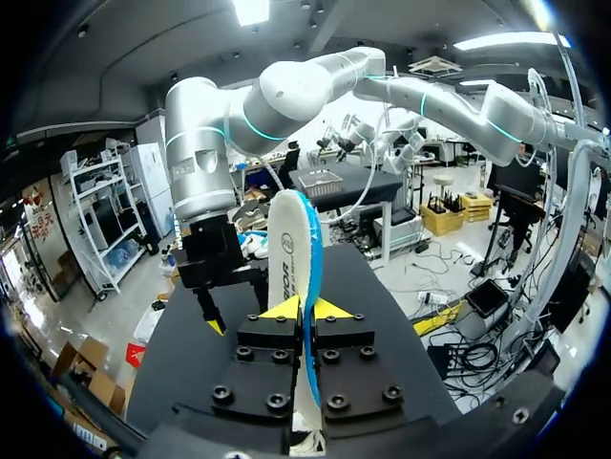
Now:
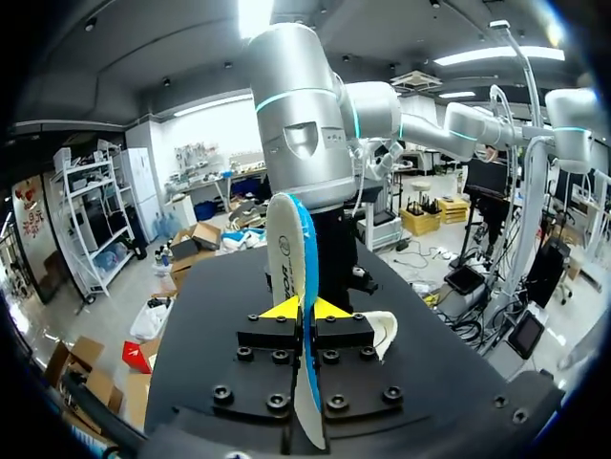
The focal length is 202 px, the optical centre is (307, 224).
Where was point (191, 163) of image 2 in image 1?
hidden
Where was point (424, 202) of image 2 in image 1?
[446, 198]
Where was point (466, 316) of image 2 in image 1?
[483, 338]
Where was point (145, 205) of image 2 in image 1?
[157, 200]
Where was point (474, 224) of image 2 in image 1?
[498, 225]
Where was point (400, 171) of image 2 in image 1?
[421, 164]
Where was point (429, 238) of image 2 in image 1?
[450, 239]
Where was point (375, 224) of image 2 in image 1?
[393, 223]
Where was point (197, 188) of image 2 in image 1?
hidden
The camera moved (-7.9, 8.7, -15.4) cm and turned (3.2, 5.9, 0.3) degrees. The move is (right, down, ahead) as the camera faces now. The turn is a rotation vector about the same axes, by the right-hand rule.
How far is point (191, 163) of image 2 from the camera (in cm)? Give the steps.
Same point in image 1: hidden, so can't triangulate
Depth ≈ 413.6 cm
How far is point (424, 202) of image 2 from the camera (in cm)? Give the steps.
Same point in image 1: (446, 198)
Lens distortion: too large to triangulate
Depth ≈ 222.5 cm
